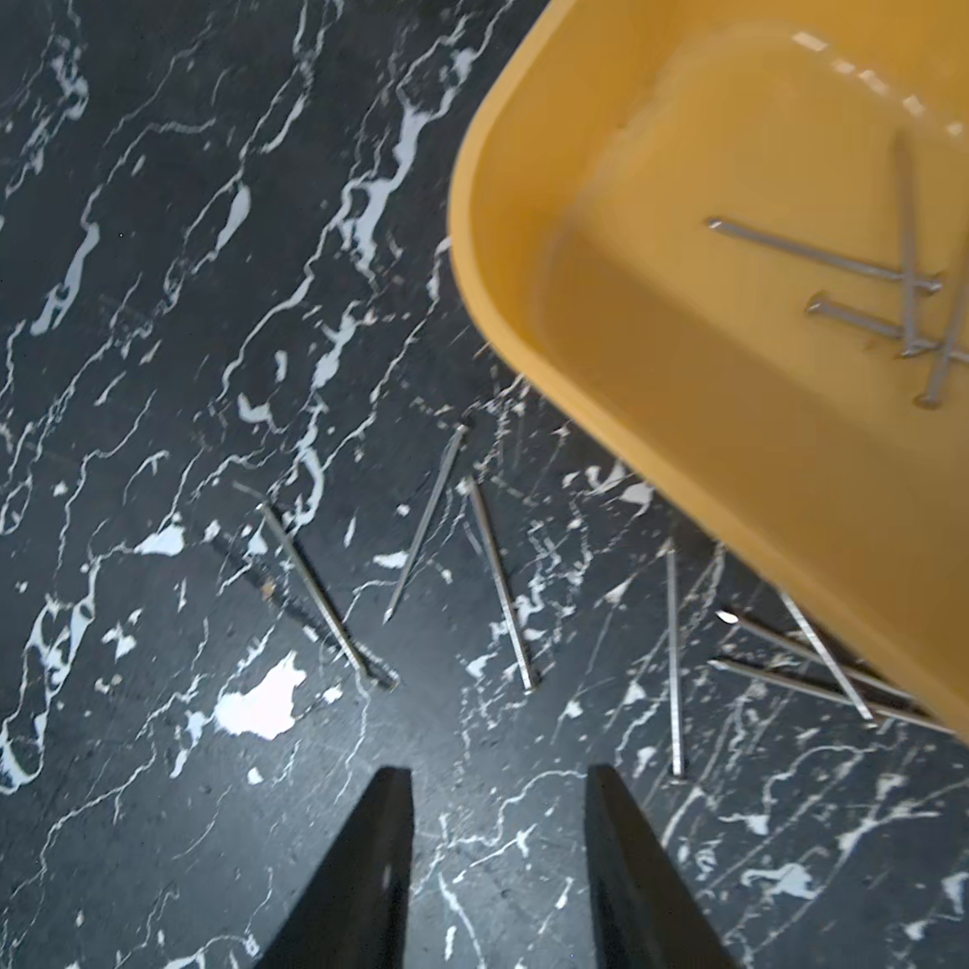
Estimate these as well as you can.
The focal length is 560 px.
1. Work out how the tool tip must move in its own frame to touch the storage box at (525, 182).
right 0.3 inches, up 3.3 inches, forward 5.3 inches
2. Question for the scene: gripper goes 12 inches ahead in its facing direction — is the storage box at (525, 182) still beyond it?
no
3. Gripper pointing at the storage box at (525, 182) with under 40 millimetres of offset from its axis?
no
